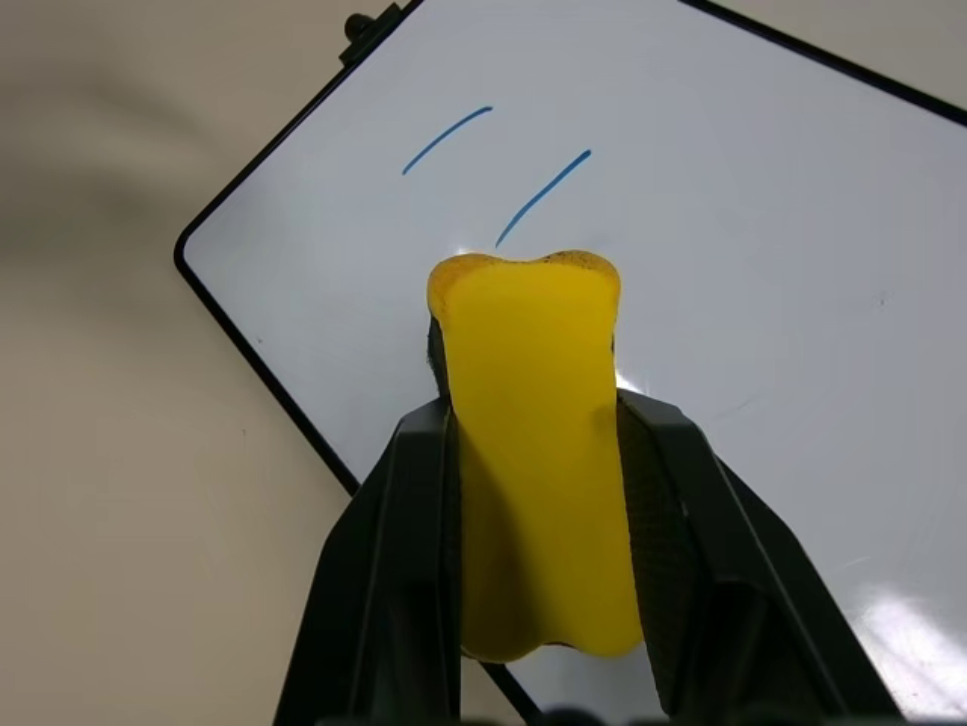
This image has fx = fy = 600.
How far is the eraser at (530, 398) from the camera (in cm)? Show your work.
Actual size ≈ 6.1 cm
Edges: (522, 262), (547, 645)
Apparent size = √((547 − 522)² + (645 − 262)²) = 384 px
Distance = focal length × actual size ÷ apparent size = 600 × 6.1 ÷ 384 = 9.5 cm
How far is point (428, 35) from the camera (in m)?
0.227
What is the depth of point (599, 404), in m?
0.096
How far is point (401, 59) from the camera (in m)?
0.228
